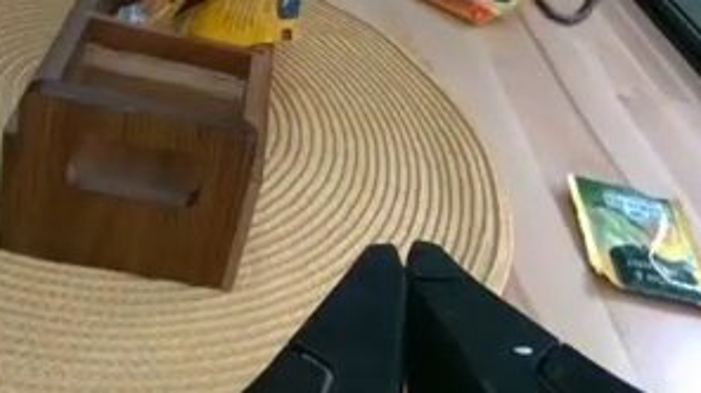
- How much farther into the scene does point x=292, y=117 lie than point x=174, y=299? Reply in plain English.
- Close to 10 centimetres.
- Is the separation between point x=496, y=36 and the camera under 93 centimetres?
- Yes
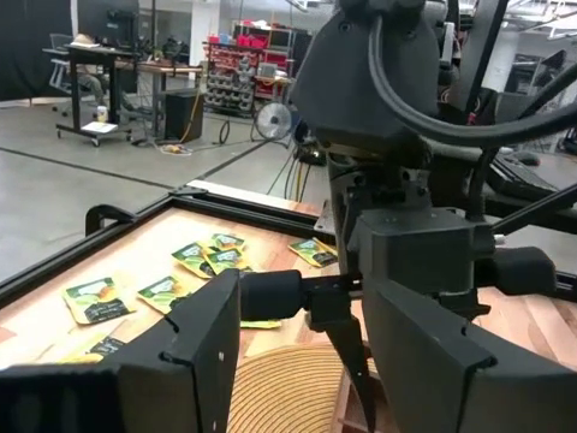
- Is the separation between point x=375, y=47 and the camera under 40 centimetres?
- Yes
